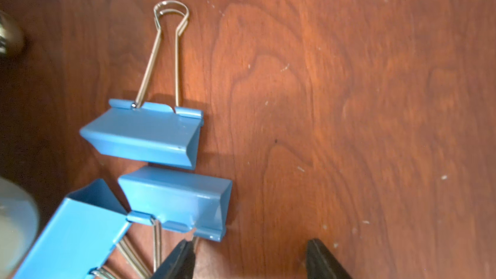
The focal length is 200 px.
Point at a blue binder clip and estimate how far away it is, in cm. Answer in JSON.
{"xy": [140, 131], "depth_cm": 9.5}
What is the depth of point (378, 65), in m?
0.096
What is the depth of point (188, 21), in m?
0.111
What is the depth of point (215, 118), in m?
0.107
